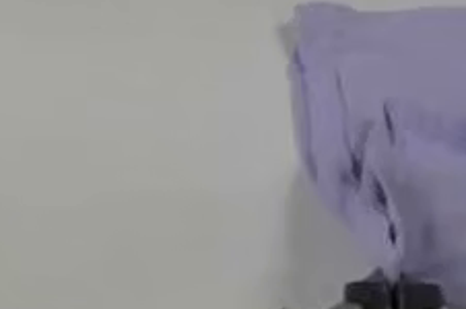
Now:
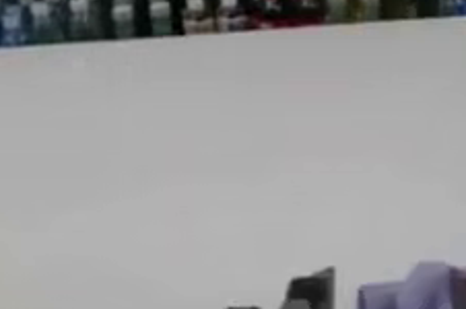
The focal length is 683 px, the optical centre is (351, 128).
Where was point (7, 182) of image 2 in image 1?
[5, 33]
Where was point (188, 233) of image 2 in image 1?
[152, 80]
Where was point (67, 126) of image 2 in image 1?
out of view
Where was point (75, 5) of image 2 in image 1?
out of view
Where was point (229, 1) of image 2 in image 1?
out of view
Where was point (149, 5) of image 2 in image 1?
out of view
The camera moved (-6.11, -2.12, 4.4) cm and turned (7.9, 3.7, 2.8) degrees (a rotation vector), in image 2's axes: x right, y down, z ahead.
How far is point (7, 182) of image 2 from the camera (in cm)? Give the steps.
Match in image 1: (5, 33)
Lens distortion: small
Without the rotation = (5, 33) rotated by (-7.9, -3.7, -2.8) degrees = (-51, 145)
Disparity in x = -51 - 7 = -58 px
Pixels from centre = -51 - 351 = -402 px
Depth = (focal length * move right - pixels from centre * move ahead) / disparity = (683 * (-6.11) - (-402) * 4.4) / (-58) = (-4173.13 - (-1768.8)) / (-58) = -2404.33 / (-58) = 41.5 cm
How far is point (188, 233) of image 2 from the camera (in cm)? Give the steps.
Match in image 1: (152, 80)
Lens distortion: small
Without the rotation = (152, 80) rotated by (-7.9, -3.7, -2.8) degrees = (103, 185)
Disparity in x = 103 - 188 = -85 px
Pixels from centre = 103 - 351 = -248 px
Depth = (focal length * move right - pixels from centre * move ahead) / disparity = (683 * (-6.11) - (-248) * 4.4) / (-85) = (-4173.13 - (-1091.2)) / (-85) = -3081.93 / (-85) = 36.3 cm
